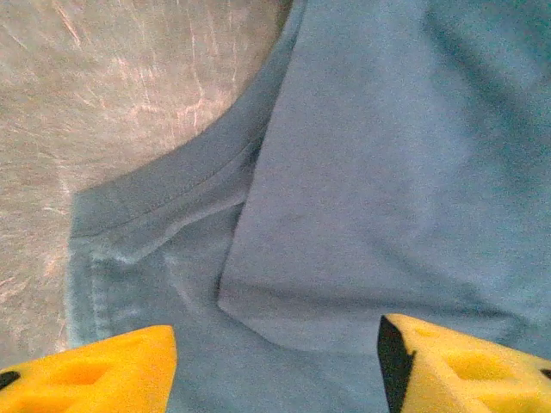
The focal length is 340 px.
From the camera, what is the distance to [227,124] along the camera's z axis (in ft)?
0.527

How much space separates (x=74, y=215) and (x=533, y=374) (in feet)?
0.545

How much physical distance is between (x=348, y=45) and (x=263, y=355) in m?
0.164

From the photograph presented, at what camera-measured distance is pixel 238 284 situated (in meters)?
0.170

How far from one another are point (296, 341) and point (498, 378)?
0.126 metres

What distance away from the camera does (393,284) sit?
0.186 meters

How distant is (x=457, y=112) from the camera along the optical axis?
18.3 centimetres

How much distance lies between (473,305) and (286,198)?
0.430 feet

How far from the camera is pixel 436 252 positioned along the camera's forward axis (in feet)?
0.621

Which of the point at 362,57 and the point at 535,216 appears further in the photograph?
the point at 535,216

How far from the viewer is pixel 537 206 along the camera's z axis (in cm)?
20.0

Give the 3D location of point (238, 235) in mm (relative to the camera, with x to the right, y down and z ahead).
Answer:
(-16, 14, 167)

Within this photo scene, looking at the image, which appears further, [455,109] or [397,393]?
[455,109]

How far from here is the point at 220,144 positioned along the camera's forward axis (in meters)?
0.161

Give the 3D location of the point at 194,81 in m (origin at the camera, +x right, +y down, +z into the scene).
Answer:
(-0.036, -0.058, 0.156)

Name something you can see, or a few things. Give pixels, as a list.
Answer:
- ribbed collar band (164,193)

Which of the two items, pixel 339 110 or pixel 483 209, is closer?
pixel 339 110

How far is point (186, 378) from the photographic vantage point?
0.170 meters
